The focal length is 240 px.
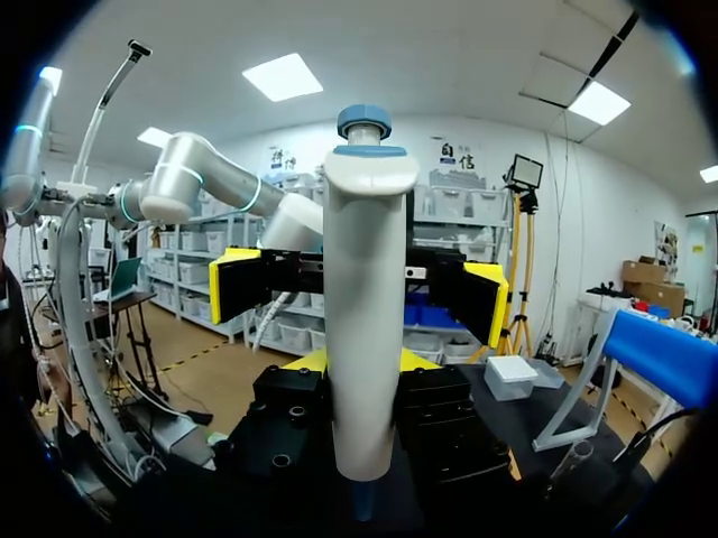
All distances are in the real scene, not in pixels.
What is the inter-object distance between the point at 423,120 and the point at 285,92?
148.3 cm

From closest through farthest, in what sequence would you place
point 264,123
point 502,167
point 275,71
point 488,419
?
point 488,419 → point 275,71 → point 502,167 → point 264,123

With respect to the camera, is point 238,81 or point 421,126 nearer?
point 238,81

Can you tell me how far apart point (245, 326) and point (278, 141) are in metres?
2.251

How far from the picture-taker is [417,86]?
172.5 centimetres

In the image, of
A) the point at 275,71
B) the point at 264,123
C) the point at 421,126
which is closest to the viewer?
the point at 275,71

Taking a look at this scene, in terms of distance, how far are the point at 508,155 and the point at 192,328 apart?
421.5cm

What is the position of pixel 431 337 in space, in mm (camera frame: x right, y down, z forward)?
(609, 689, 1998)

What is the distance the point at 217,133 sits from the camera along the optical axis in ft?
8.257

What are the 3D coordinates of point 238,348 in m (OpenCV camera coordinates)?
(-1.311, 0.906, 2.112)

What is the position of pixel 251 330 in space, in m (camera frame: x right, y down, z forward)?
(-1.229, 0.753, 2.320)

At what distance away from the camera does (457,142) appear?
2.130m

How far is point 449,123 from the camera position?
2137mm

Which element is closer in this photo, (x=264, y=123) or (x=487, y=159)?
(x=487, y=159)

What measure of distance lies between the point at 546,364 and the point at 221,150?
13.346ft

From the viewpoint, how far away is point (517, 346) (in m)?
1.632

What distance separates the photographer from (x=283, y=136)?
8.481 ft

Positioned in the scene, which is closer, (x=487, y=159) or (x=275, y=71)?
(x=275, y=71)

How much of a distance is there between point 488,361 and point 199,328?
3.065m

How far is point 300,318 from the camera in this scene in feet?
7.465

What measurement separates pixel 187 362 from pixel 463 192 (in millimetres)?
2798

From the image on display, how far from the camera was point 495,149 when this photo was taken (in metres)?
2.036

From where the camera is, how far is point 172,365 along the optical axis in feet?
4.700
